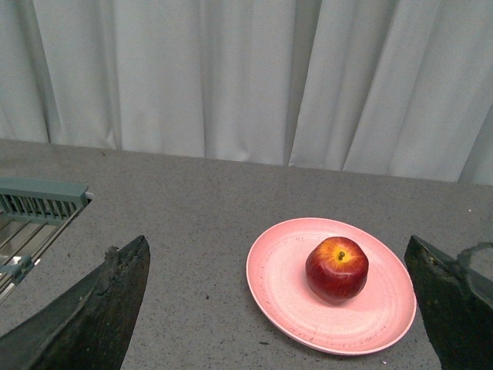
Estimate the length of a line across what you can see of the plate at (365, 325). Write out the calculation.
Actual size ≈ 22.4 cm
Edge pixels: (251, 246), (410, 326)
Apparent size = √((410 - 251)² + (326 - 246)²) = 178 px
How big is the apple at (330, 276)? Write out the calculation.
Actual size ≈ 8.3 cm
Edge pixels: (314, 293), (360, 247)
Apparent size = √((360 - 314)² + (293 - 247)²) = 65 px
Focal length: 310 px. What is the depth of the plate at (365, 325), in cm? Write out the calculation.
Distance from the camera = focal length × actual size / apparent size = 310 × 22.4 / 178 = 39.0 cm
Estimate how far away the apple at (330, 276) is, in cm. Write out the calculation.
Distance from the camera = focal length × actual size / apparent size = 310 × 8.3 / 65 = 39.6 cm
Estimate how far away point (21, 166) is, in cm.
68.1
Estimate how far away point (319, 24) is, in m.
0.549
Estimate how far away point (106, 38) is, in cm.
63.7
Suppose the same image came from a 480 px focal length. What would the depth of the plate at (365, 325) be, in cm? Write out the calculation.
Distance from the camera = focal length × actual size / apparent size = 480 × 22.4 / 178 = 60.4 cm
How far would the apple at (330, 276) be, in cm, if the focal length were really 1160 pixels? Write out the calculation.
Distance from the camera = focal length × actual size / apparent size = 1160 × 8.3 / 65 = 148.1 cm
